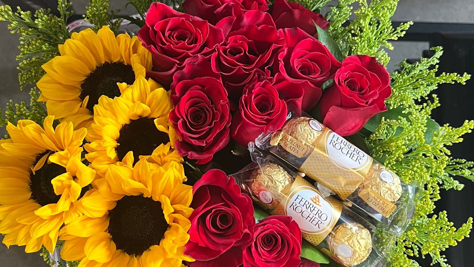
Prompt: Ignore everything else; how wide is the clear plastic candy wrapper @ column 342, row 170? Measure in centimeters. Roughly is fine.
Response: 4cm

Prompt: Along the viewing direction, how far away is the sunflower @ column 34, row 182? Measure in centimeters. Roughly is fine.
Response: 44cm

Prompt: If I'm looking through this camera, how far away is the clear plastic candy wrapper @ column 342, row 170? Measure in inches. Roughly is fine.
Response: 18in

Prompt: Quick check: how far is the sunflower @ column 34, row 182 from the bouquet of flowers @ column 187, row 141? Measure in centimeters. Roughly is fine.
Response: 12cm

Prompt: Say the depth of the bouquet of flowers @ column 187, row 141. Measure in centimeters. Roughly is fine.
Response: 43cm

